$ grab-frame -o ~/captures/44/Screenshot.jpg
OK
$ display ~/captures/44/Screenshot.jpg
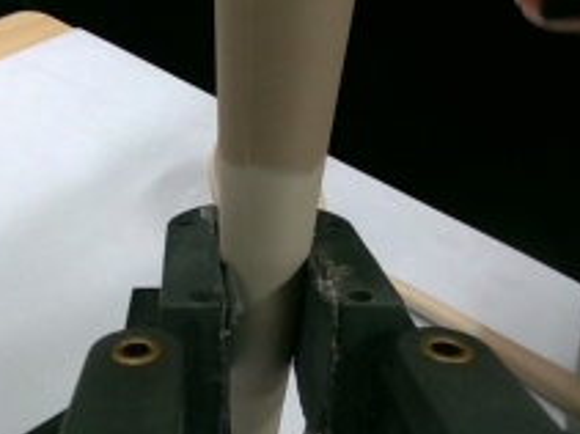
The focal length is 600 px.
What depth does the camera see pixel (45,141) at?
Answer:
Around 17.4 inches
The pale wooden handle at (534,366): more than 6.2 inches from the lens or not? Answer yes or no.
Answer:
Yes
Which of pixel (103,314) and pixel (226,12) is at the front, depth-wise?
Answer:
Pixel (226,12)
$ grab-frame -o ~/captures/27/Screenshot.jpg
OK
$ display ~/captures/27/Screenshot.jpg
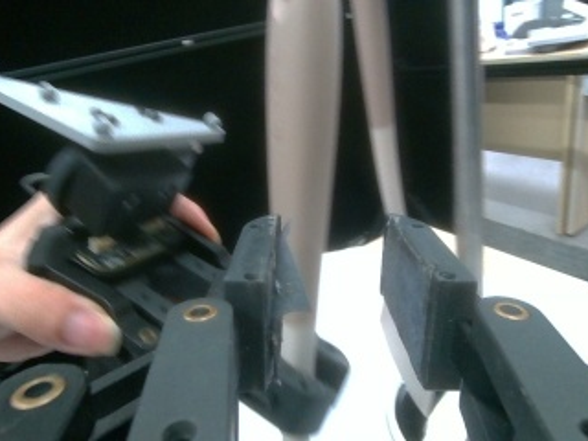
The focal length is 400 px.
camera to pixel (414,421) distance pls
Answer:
Around 13.5 inches
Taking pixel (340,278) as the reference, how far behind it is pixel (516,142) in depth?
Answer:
Around 44.7 inches
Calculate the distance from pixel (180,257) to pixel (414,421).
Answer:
Around 10.6 inches
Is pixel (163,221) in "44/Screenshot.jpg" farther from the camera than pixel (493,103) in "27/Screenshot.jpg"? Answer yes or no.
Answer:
No
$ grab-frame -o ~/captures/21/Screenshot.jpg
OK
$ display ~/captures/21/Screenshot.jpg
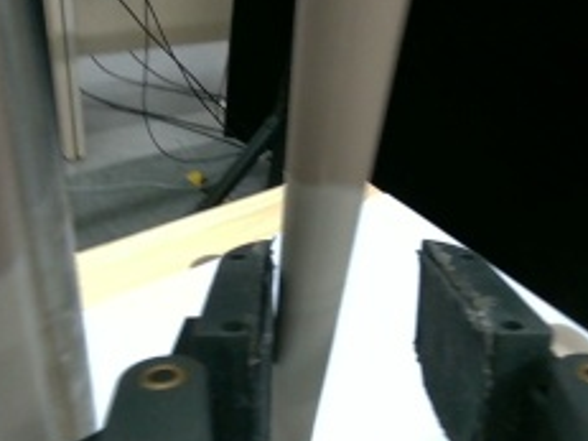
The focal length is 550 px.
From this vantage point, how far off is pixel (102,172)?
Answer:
Around 69.6 inches
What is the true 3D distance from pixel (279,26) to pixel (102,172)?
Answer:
Around 28.8 inches
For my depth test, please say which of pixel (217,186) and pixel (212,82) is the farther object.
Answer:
Pixel (212,82)
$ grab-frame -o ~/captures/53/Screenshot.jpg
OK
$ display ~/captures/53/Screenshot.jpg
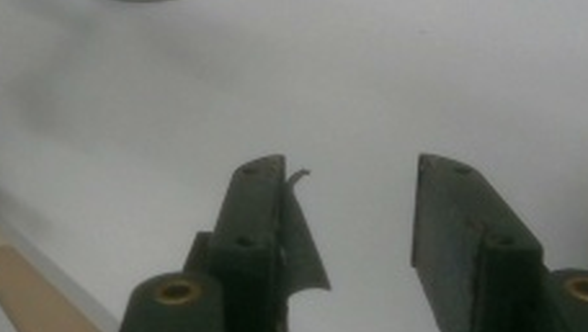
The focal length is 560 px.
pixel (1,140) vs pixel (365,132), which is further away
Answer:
Pixel (1,140)
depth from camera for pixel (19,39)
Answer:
Around 11.8 inches
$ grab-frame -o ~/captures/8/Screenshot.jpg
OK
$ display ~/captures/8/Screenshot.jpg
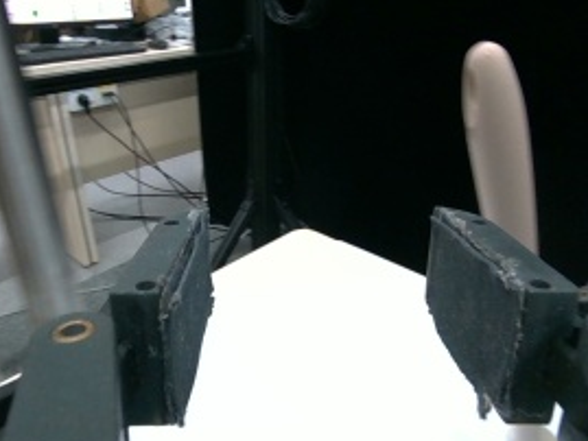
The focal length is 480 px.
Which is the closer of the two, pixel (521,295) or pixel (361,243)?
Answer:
Pixel (521,295)
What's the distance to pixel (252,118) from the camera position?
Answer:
Around 58.9 inches
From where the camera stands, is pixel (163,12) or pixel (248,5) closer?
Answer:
Pixel (248,5)
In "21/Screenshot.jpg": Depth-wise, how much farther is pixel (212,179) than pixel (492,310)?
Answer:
Around 68.0 inches
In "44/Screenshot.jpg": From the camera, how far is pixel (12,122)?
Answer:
Around 17.6 inches
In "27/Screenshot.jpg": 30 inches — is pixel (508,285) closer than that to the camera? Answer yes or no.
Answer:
Yes
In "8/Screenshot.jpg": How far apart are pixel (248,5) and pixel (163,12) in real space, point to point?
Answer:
Around 32.0 inches
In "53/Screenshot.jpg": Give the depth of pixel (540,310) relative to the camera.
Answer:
Around 2.7 inches
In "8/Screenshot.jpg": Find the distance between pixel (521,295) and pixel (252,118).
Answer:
Around 58.0 inches
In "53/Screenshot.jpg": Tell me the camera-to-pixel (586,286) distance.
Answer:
Around 2.7 inches
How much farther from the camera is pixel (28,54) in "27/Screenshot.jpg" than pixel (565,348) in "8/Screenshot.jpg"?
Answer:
32.0 inches
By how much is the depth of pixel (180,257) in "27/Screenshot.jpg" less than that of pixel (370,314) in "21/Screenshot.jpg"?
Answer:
11.2 inches
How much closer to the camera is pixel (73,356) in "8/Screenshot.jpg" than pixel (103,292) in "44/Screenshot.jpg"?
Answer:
11.5 inches
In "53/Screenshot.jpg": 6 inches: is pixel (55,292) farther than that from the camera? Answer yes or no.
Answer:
Yes
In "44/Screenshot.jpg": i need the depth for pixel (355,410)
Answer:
Around 3.1 inches
